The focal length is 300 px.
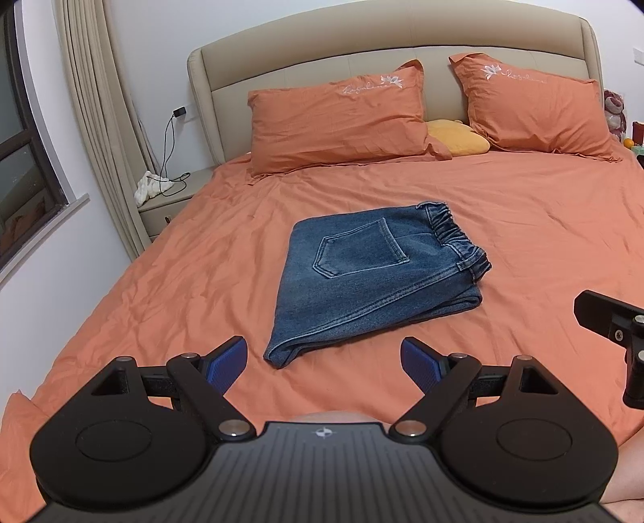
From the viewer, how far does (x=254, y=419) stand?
0.321m

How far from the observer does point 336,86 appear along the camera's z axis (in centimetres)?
91.8

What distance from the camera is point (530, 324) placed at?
336 millimetres

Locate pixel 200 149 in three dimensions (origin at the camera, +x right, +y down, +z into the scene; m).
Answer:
(-0.656, -0.613, 1.369)

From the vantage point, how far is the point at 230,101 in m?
1.142

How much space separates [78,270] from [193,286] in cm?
99.3

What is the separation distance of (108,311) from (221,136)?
97.1cm

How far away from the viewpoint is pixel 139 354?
1.402ft

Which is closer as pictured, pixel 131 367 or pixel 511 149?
pixel 131 367

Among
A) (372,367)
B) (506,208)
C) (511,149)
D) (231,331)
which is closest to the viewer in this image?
(372,367)

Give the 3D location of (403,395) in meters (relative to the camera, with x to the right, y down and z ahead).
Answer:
(0.087, 0.146, 0.313)

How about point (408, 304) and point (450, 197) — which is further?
point (450, 197)

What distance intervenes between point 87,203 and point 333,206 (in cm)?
124.5

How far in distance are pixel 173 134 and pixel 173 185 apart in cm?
28.6

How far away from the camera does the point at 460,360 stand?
0.312 feet

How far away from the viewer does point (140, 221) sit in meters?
1.260

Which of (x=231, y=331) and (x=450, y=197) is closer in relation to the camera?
(x=231, y=331)

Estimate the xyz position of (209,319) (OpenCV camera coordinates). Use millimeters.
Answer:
(-196, 86, 466)

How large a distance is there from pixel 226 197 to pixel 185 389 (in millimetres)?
952

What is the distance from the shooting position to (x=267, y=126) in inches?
38.90

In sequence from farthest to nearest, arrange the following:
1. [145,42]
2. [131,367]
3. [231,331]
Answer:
[145,42] → [231,331] → [131,367]

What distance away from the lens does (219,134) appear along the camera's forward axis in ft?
3.987

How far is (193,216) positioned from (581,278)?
39.22 inches
